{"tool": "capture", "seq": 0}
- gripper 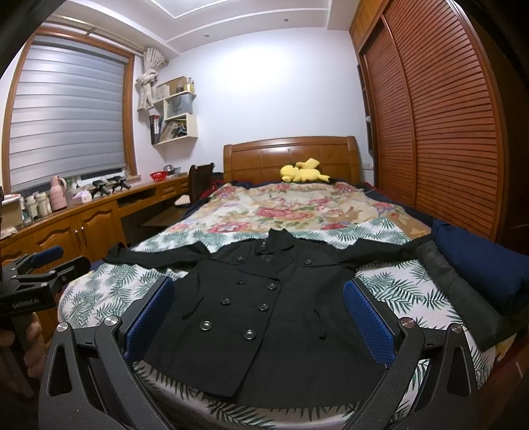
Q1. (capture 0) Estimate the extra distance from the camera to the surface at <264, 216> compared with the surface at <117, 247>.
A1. 0.52 m.

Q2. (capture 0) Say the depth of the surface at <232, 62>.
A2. 1.93 m.

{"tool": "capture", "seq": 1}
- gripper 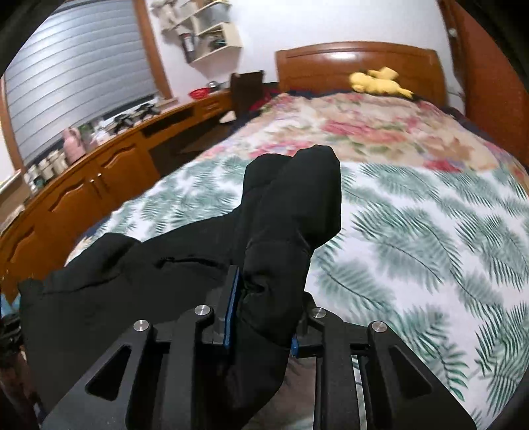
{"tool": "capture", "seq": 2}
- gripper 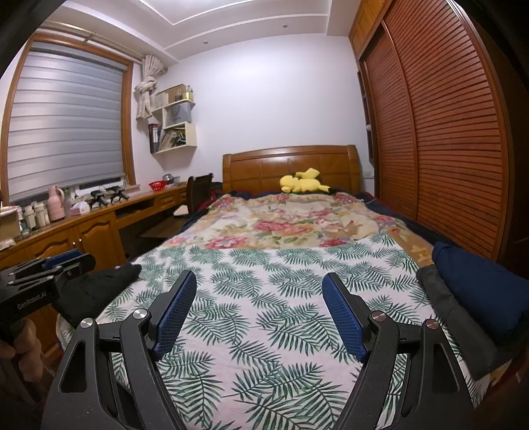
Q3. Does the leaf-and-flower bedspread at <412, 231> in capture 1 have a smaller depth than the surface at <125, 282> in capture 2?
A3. Yep.

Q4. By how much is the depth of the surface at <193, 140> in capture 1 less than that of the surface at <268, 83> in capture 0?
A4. 0.45 m.

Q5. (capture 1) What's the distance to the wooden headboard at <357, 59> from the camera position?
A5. 1.10 m.

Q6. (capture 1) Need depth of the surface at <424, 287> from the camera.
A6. 0.19 m.

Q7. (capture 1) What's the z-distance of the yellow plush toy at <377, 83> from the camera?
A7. 1.03 m.

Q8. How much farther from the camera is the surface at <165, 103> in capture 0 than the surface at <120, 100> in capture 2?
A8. 0.42 m.

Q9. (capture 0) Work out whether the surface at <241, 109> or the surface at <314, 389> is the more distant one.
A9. The surface at <241, 109>.

